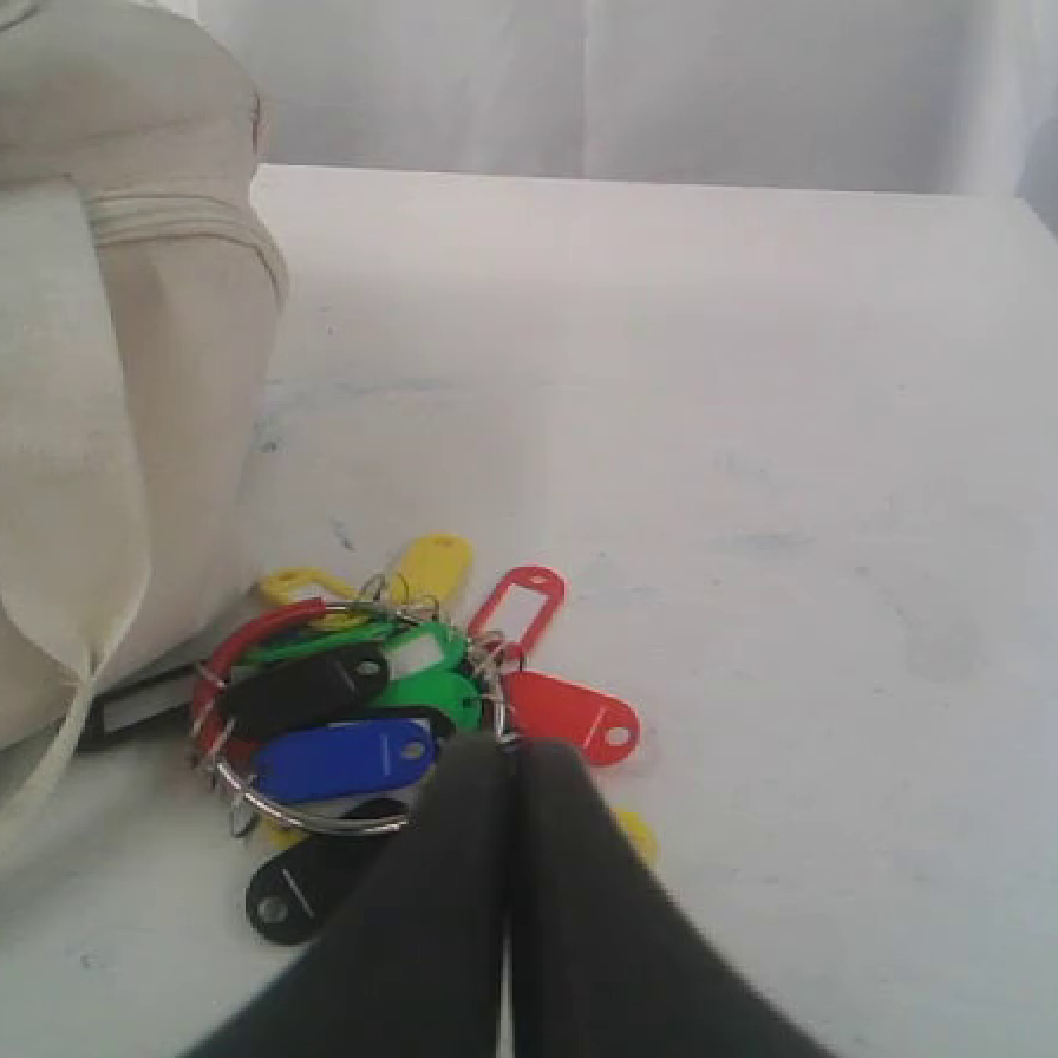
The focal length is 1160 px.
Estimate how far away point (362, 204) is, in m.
0.694
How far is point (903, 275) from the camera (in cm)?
63.4
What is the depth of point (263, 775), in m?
0.316
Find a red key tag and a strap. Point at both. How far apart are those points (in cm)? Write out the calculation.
Red key tag: at (553, 709), depth ≈ 34.9 cm
Strap: at (24, 312), depth ≈ 29.6 cm
Offset across the image ≈ 17.4 cm
Depth offset = 34.9 - 29.6 = 5.3 cm
Distance = √(offset across the image² + depth offset²) = √(17.4² + 5.3²) = 18.2 cm
